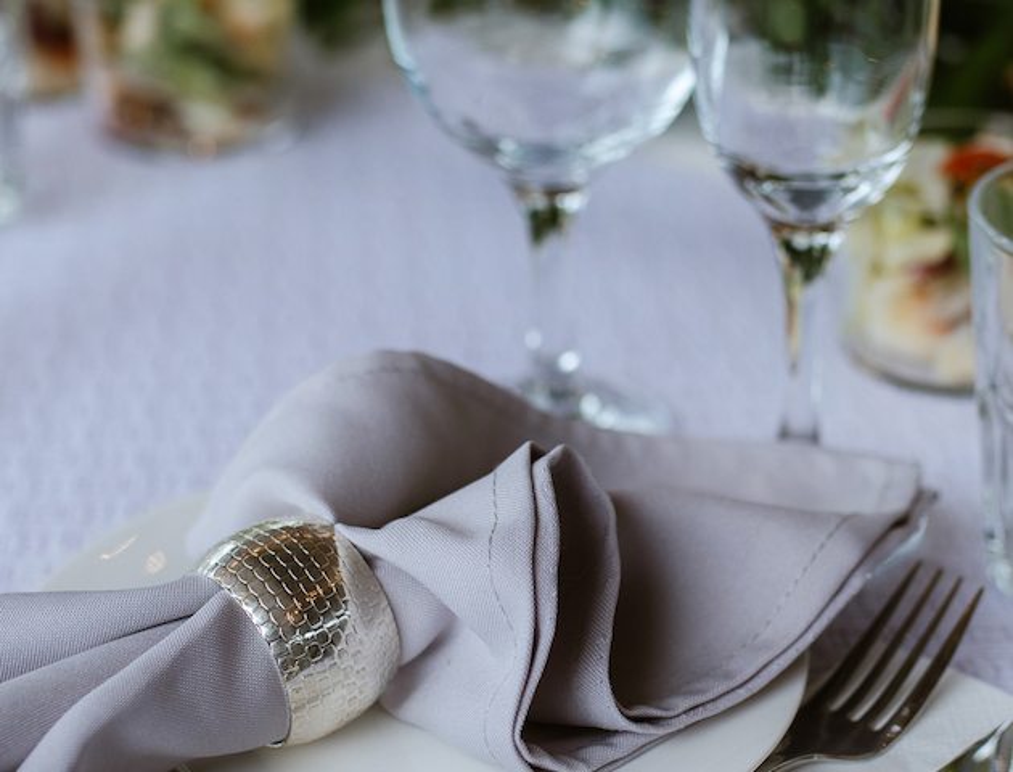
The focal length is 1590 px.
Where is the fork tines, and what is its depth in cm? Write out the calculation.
Pixel: (888, 657)
Endpoints: (848, 714), (962, 579)
Size in pixels = √((962 - 848)² + (714 - 579)²) = 177 px
Real size ≈ 4.0 cm
Depth = focal length · real size / size in pixels = 1590 · 4.0 / 177 = 35.9 cm
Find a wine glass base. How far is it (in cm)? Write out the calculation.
Pixel: (602, 406)
Endpoints: (516, 388), (677, 422)
Size in pixels = √((677 - 516)² + (422 - 388)²) = 165 px
Real size ≈ 5.1 cm
Depth = focal length · real size / size in pixels = 1590 · 5.1 / 165 = 49.1 cm
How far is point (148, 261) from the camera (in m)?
0.571
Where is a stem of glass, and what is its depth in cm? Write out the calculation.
Pixel: (552, 298)
Endpoints: (549, 190), (555, 412)
Size in pixels = √((555 - 549)² + (412 - 190)²) = 222 px
Real size ≈ 6.8 cm
Depth = focal length · real size / size in pixels = 1590 · 6.8 / 222 = 48.7 cm
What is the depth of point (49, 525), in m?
0.422
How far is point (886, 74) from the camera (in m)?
0.395
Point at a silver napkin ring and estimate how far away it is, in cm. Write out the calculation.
Pixel: (312, 618)
Endpoints: (261, 525), (362, 711)
Size in pixels = √((362 - 261)² + (711 - 525)²) = 212 px
Real size ≈ 4.3 cm
Depth = focal length · real size / size in pixels = 1590 · 4.3 / 212 = 32.2 cm
